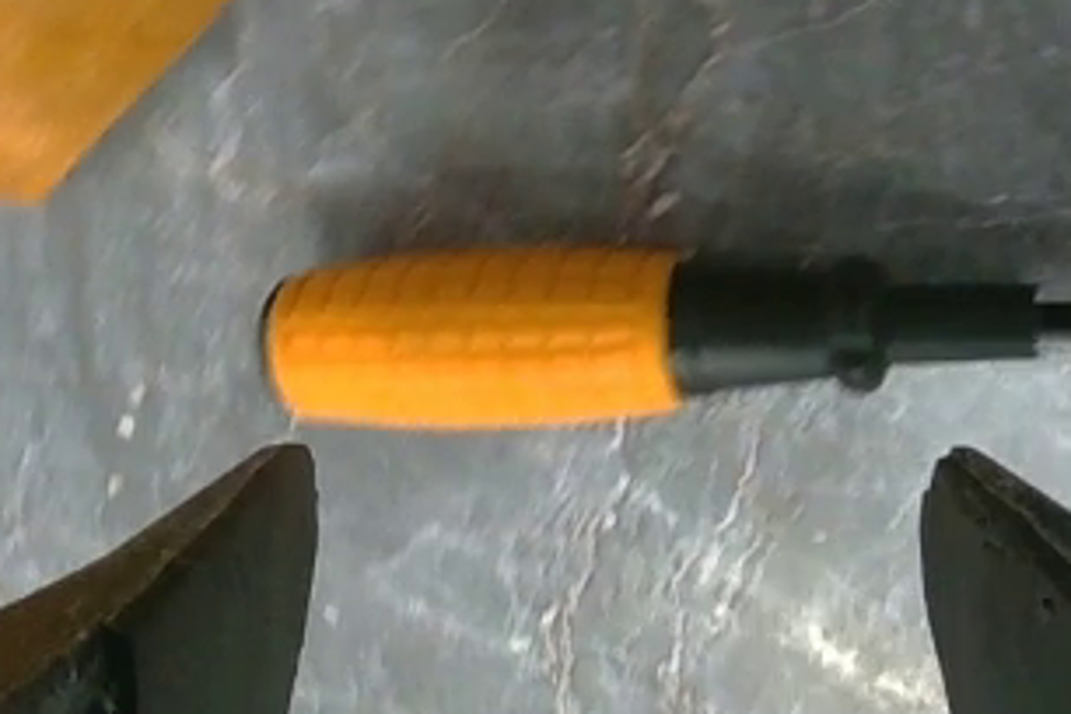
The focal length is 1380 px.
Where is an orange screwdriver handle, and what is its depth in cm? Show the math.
Pixel: (474, 337)
Endpoints: (472, 253), (472, 428)
Span in pixels = 428 − 253 = 175 px
Physical span ≈ 2.2 cm
Depth = focal length × physical span / span in pixels = 1380 × 2.2 / 175 = 17.3 cm
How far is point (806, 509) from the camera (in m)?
0.18
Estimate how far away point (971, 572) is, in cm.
13.1
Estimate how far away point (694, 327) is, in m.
0.16
